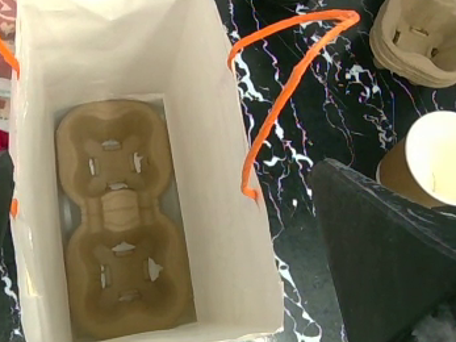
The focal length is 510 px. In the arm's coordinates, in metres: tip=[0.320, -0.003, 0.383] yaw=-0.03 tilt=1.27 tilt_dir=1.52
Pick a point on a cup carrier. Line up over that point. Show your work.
Cup carrier: pixel (121, 230)
Where the gripper would land: (141, 276)
Gap right in the image ≈ -0.020 m
Gap up in the image ≈ 0.037 m
Image right, in the arm's axes = (cos(yaw), sin(yaw)) = (cos(-0.03), sin(-0.03)) = (1.000, -0.030)
Image up, in the arm's axes = (-sin(yaw), cos(yaw)) = (0.030, 1.000)
Move = gap right × image right + gap up × image up = -0.020 × (1.000, -0.030) + 0.037 × (0.030, 1.000) = (-0.019, 0.038) m
Target = tip + move = (0.320, -0.003) + (-0.019, 0.038) = (0.301, 0.035) m
Length of the move = √((-0.019)² + 0.038²) = 0.042 m
Lined up already (within 0.02 m)? 0.042 ≥ 0.02, so no
